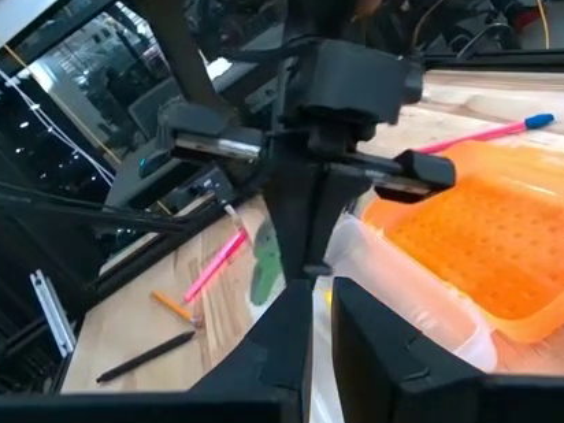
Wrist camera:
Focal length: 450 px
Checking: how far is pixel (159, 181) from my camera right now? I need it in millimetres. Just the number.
1059
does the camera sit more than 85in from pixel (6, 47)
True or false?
True.
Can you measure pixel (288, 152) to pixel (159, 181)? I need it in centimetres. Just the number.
85.0
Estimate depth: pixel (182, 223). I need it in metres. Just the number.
0.748
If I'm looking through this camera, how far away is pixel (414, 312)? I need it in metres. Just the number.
0.335
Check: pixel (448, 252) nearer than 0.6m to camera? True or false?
True.
